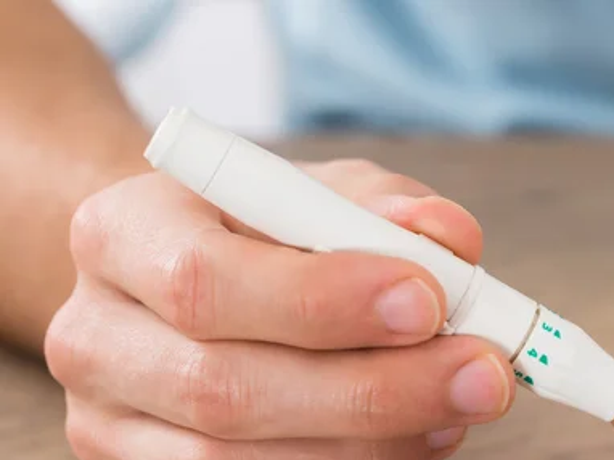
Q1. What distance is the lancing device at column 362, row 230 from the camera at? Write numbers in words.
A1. twelve inches

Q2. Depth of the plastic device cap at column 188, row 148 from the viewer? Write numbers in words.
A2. twelve inches

